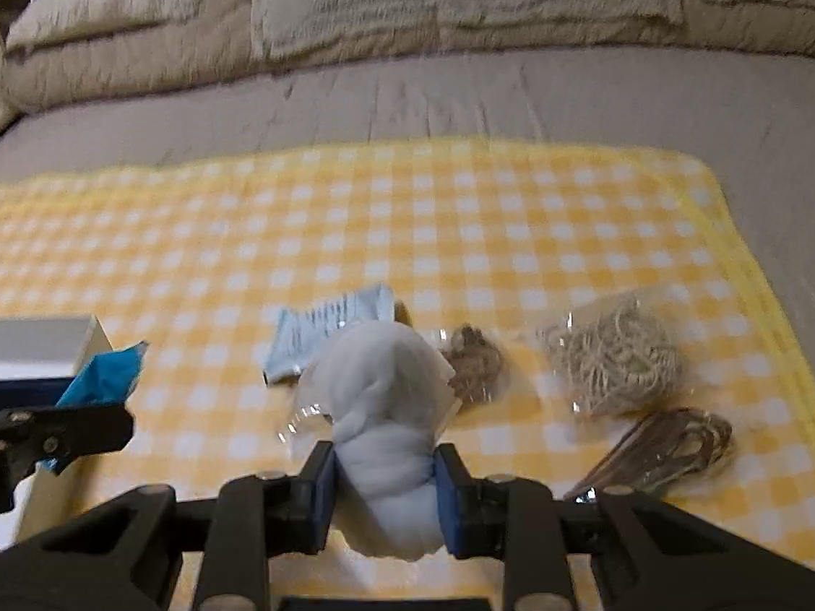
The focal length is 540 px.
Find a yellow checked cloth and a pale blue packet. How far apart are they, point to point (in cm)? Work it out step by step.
Yellow checked cloth: pixel (492, 235), depth ≈ 43.5 cm
Pale blue packet: pixel (299, 336), depth ≈ 35.5 cm
Gap across the image ≈ 16.6 cm
Depth gap = 43.5 − 35.5 = 8.0 cm
Total distance = √(gap across the image² + depth gap²) = √(16.6² + 8.0²) = 18.4 cm
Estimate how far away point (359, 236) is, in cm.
45.2
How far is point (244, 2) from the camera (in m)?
0.762
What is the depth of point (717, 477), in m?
0.265
